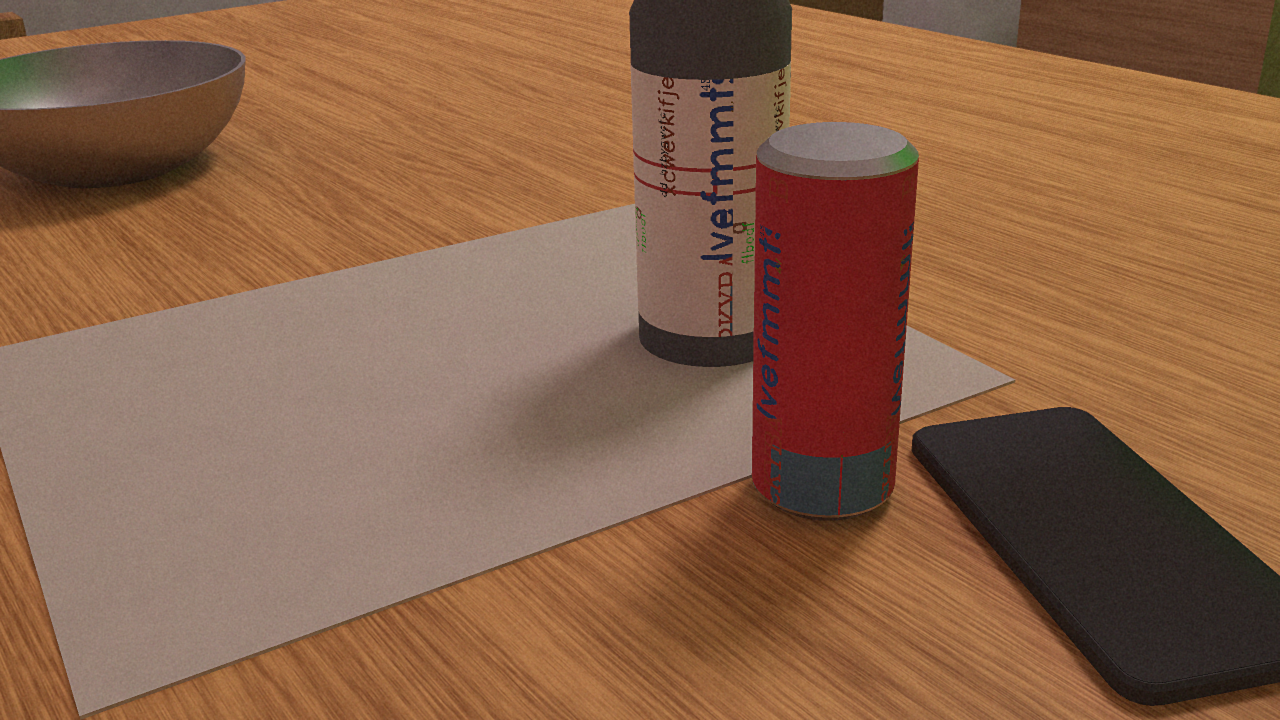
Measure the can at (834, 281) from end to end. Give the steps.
Real span ~ 13.9 cm
Edge pixels: (830, 520), (838, 122)
Span in the image = sqrt((838 - 830)**2 + (520 - 122)**2) = 398 px
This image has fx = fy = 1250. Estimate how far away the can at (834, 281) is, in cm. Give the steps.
Depth = focal length * real span / span in the image = 1250 * 13.9 / 398 = 43.7 cm
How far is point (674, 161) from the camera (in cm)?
52.5
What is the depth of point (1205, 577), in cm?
40.2
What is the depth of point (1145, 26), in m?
2.729
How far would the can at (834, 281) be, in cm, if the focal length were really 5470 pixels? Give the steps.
Depth = focal length * real span / span in the image = 5470 * 13.9 / 398 = 191.0 cm
